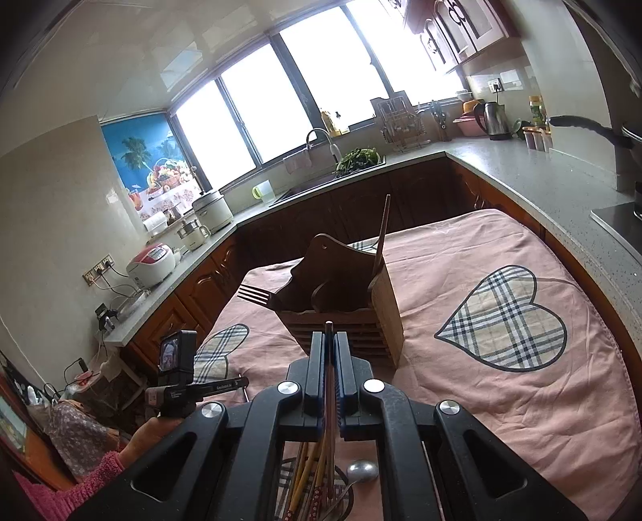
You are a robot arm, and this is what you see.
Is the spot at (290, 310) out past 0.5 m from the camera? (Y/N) N.
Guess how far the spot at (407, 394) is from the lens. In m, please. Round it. 0.27 m.
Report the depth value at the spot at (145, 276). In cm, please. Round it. 116 cm.
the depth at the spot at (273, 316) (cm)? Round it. 55 cm.
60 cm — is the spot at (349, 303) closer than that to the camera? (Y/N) Y.
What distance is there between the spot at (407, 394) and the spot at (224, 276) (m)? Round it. 1.42 m.
